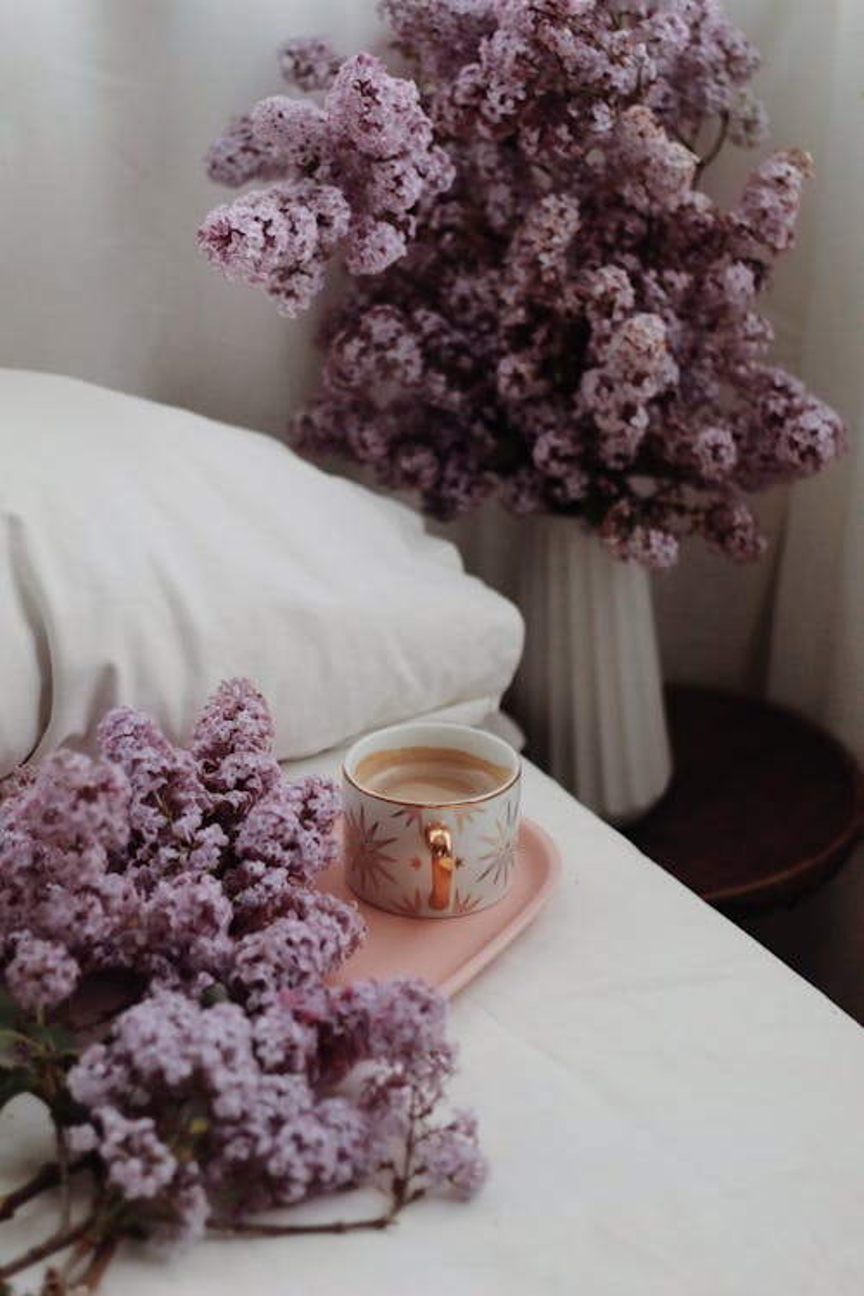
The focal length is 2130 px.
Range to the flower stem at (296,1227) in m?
0.871
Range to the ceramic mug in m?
1.031
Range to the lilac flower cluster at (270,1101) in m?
0.863
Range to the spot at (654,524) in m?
1.292
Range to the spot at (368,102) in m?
1.069
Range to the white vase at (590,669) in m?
1.387
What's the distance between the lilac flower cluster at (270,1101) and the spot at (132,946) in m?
0.122
